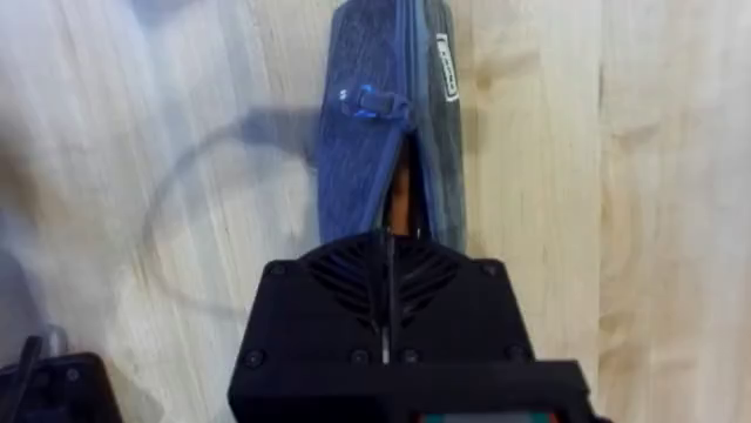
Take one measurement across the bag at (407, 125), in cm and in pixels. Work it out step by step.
Actual span ≈ 8.0 cm
Edge pixels: (319, 129), (459, 123)
Apparent span = sqrt((459 - 319)^2 + (129 - 123)^2) = 140 px
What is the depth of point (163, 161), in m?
0.284
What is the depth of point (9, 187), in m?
0.278
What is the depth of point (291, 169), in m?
0.294
